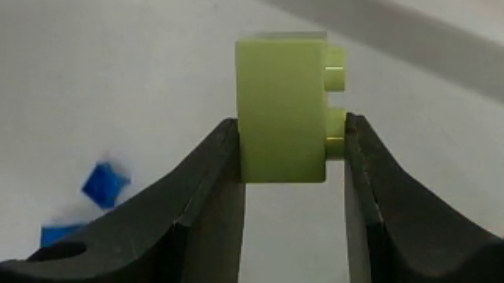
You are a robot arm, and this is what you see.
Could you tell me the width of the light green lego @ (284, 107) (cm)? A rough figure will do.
2 cm
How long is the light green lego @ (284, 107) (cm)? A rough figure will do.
3 cm
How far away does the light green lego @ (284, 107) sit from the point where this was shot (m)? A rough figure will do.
0.13 m
